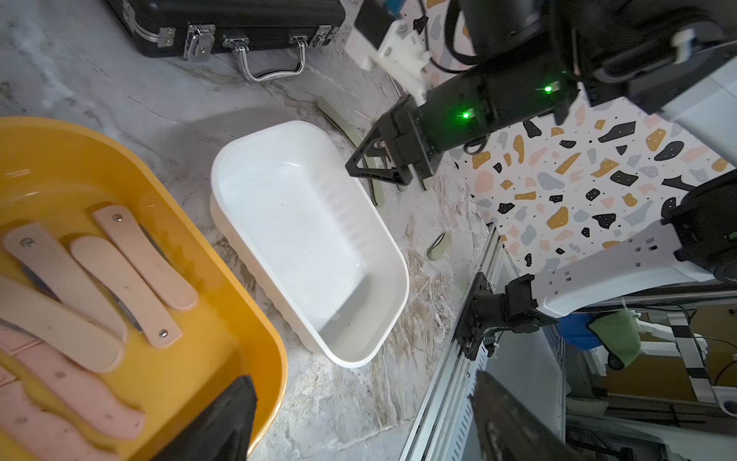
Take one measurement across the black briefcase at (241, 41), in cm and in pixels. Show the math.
Real span: about 26.9 cm
Endpoints: (131, 41), (331, 41)
Span in the image = 331 - 131 = 200 px
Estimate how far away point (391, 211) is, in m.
0.462
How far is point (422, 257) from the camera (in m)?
0.493
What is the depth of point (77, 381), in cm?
17.5
